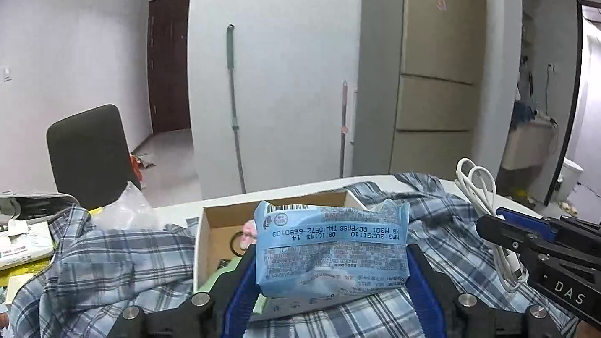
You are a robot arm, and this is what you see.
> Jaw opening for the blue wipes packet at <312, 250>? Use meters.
Roughly 0.04 m.
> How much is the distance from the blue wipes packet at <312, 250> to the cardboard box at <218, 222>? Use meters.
Roughly 0.32 m.
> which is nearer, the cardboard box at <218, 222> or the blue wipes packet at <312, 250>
The blue wipes packet.
